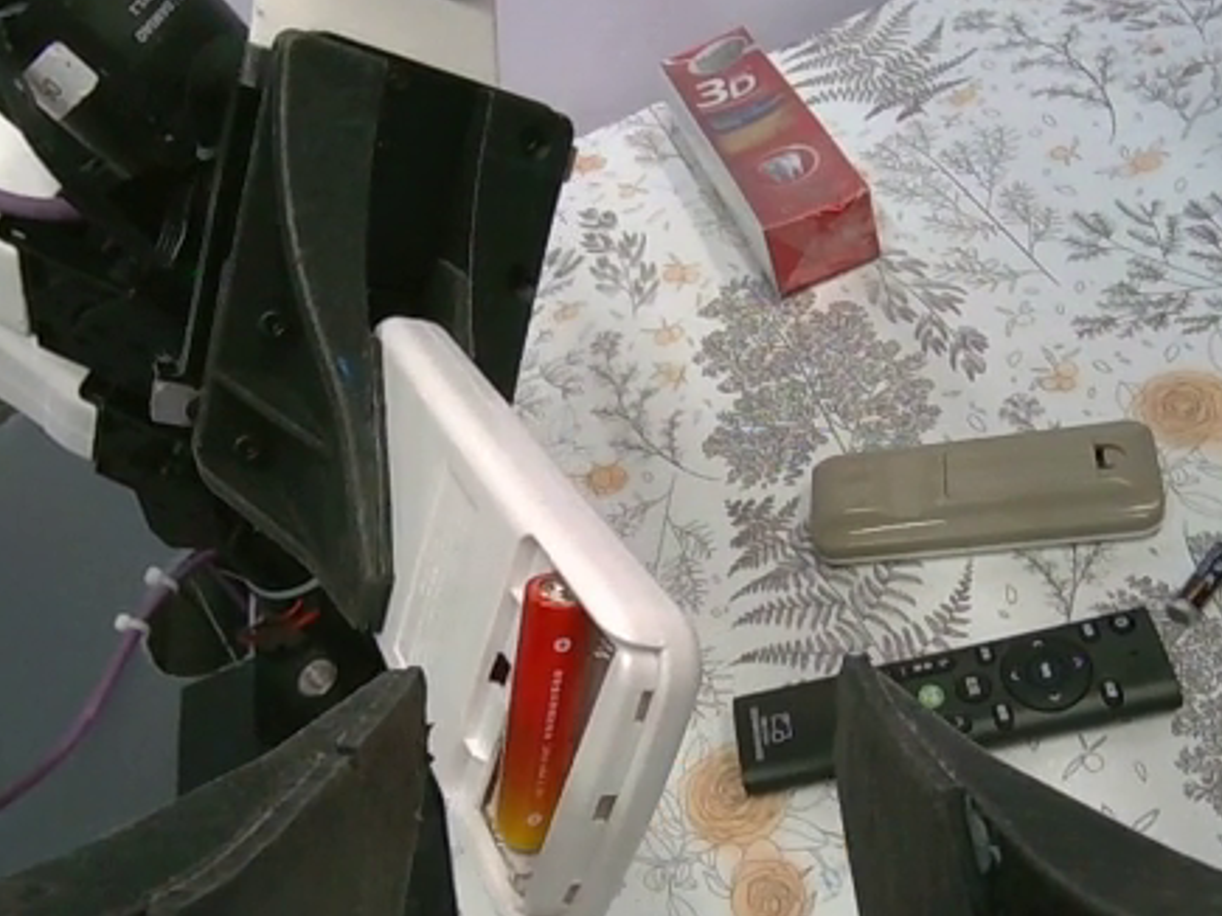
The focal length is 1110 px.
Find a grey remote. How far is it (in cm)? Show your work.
Location: (987, 490)
Edges: (811, 508), (1161, 477)
Size in the image = sqrt((1161 - 811)^2 + (508 - 477)^2) = 351 px
Physical size ≈ 13.0 cm
Distance = focal length * physical size / size in the image = 1110 * 13.0 / 351 = 41.1 cm
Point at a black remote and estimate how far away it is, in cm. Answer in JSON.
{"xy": [964, 698], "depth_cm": 38.3}
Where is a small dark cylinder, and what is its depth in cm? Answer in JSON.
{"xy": [1203, 574], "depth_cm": 38.7}
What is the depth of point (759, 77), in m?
0.606
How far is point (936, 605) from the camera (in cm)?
42.5
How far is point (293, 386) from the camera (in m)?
0.244
